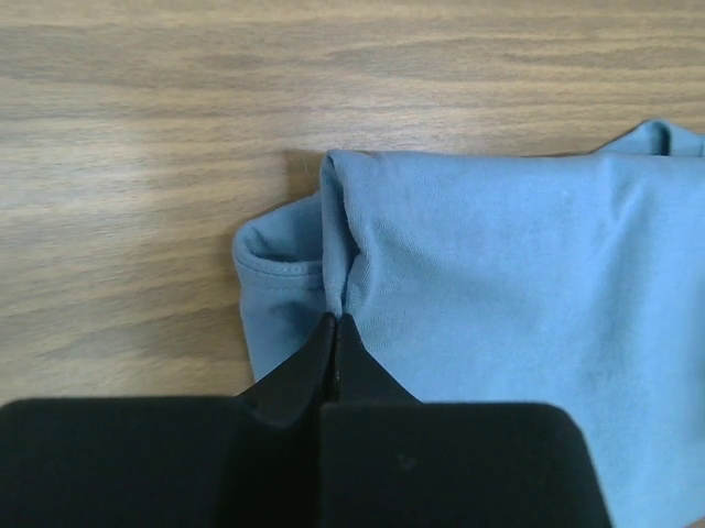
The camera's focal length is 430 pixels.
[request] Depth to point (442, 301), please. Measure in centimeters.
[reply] 17.1cm, roughly.
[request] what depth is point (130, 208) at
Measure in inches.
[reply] Depth: 5.6in.
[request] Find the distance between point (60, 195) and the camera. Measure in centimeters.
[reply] 13.4cm or so.
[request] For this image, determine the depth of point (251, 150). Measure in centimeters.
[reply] Close to 15.0cm.
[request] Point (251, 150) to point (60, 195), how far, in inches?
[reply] Just about 2.4in.
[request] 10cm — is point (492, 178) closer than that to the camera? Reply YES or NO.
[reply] NO
